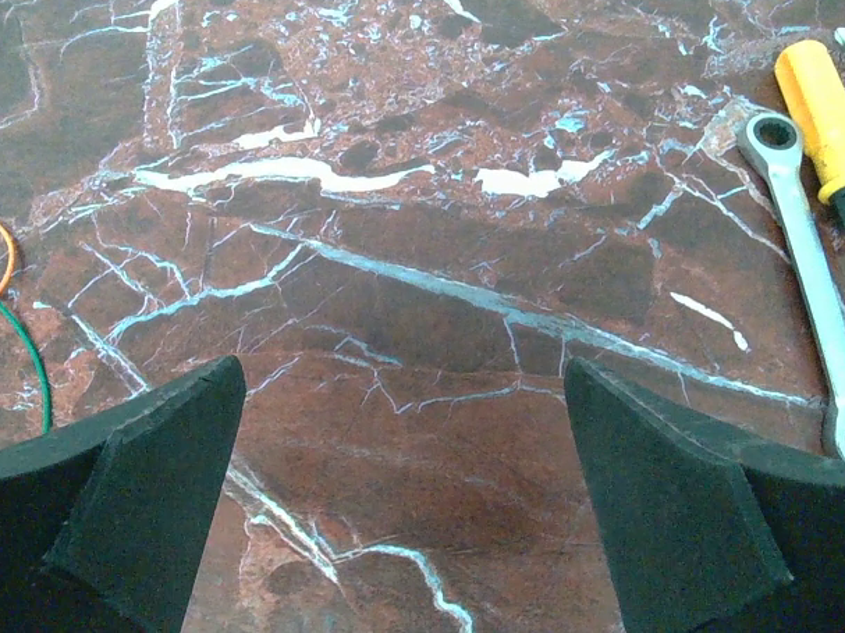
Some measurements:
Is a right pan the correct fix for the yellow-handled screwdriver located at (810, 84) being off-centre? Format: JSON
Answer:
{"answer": "yes"}
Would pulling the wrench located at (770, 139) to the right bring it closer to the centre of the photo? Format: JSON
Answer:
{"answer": "no"}
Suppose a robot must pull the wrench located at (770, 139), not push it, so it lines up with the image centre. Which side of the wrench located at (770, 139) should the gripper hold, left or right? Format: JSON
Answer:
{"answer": "left"}
